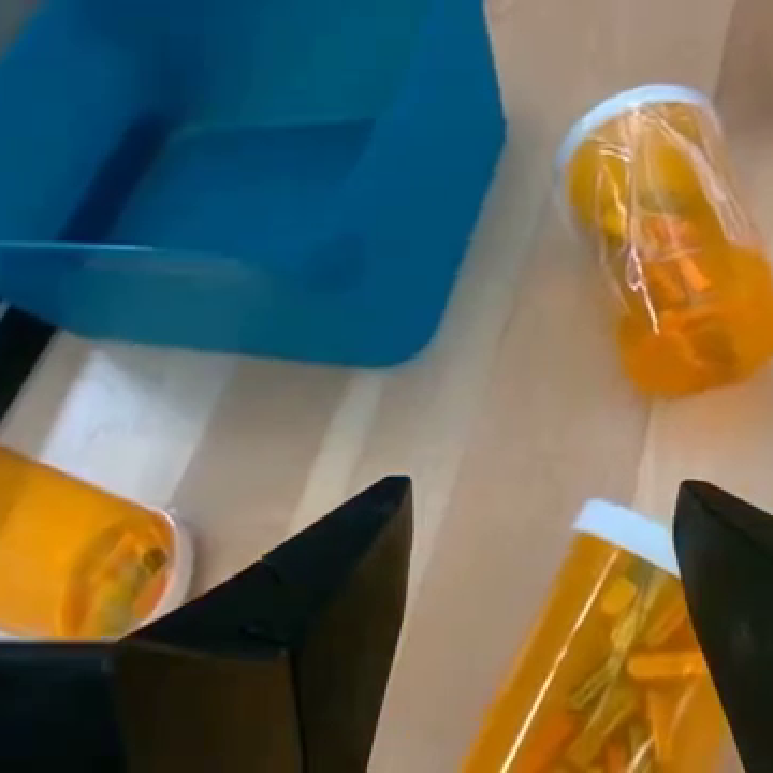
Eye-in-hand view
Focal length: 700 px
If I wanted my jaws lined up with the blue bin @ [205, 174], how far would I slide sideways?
Left: 13 cm

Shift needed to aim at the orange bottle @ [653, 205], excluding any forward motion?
Right: 3 cm, then up: 4 cm

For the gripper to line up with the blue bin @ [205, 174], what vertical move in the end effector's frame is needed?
Up: 4 cm

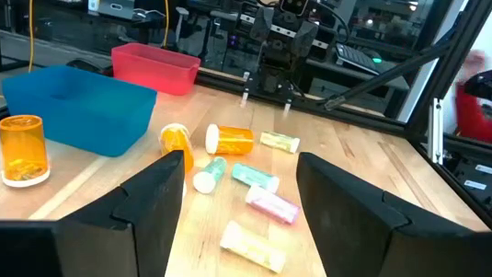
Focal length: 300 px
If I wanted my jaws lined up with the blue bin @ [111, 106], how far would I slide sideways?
Left: 19 cm

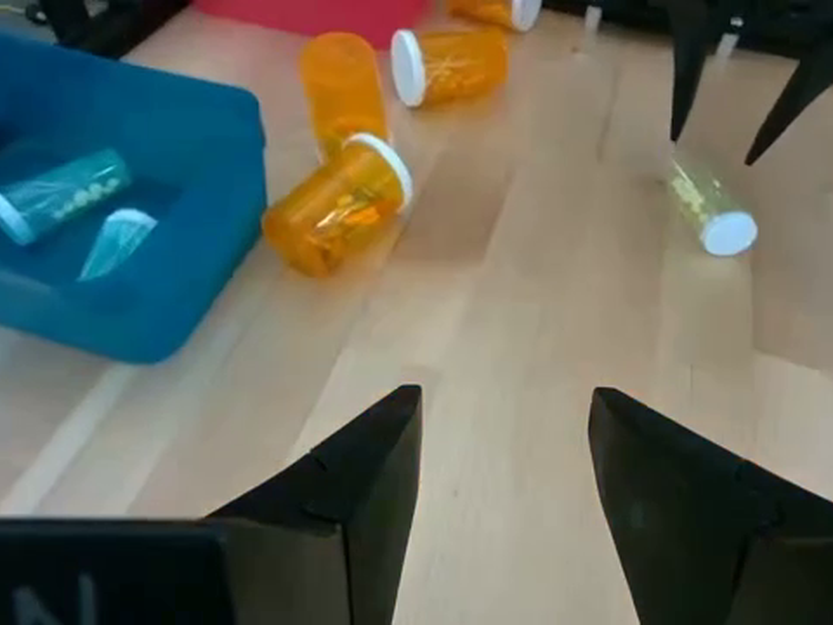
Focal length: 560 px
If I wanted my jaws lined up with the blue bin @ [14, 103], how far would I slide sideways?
Left: 25 cm

